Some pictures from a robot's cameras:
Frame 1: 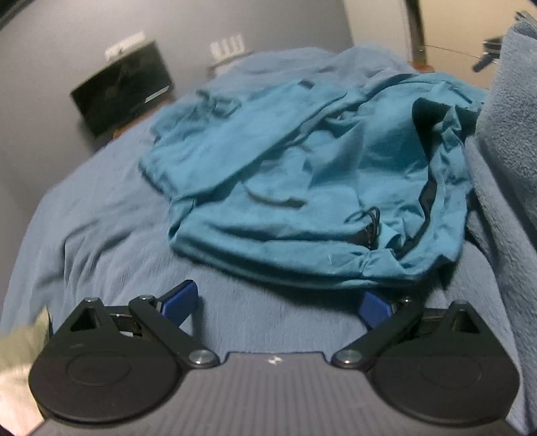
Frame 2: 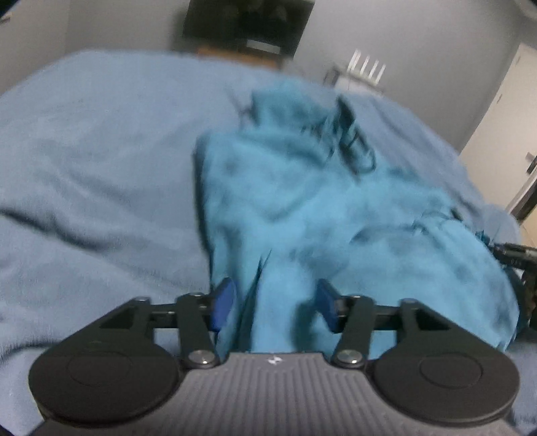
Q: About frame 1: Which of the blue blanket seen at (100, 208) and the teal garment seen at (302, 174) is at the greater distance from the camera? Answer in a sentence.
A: As for the blue blanket seen at (100, 208) and the teal garment seen at (302, 174), the farther away is the blue blanket.
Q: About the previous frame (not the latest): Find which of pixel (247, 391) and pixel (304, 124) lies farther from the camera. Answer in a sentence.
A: Seen from the camera, of pixel (247, 391) and pixel (304, 124) the further one is pixel (304, 124).
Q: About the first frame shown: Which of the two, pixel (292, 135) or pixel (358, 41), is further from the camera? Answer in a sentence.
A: Ranking pixel (292, 135) and pixel (358, 41) by depth, the farther comes out as pixel (358, 41).
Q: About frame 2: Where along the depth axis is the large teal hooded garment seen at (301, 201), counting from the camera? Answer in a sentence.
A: The large teal hooded garment seen at (301, 201) lies at roughly 353 mm from the camera.
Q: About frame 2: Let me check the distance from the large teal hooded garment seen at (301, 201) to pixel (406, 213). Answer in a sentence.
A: The estimated distance from pixel (406, 213) to the large teal hooded garment seen at (301, 201) is 247 mm.
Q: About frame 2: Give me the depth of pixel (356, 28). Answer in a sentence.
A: Judging by eye, pixel (356, 28) is 1335 mm from the camera.
